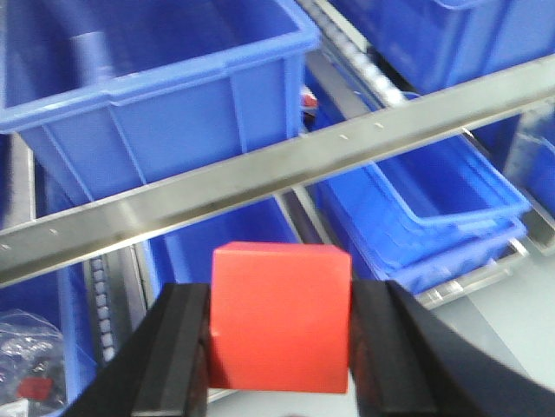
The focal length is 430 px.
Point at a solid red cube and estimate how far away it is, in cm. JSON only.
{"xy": [280, 306], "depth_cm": 10.5}
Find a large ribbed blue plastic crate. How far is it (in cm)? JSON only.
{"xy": [127, 95], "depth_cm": 45.6}
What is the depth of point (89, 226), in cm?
56.4
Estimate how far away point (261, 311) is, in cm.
10.5
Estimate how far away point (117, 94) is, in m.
0.451
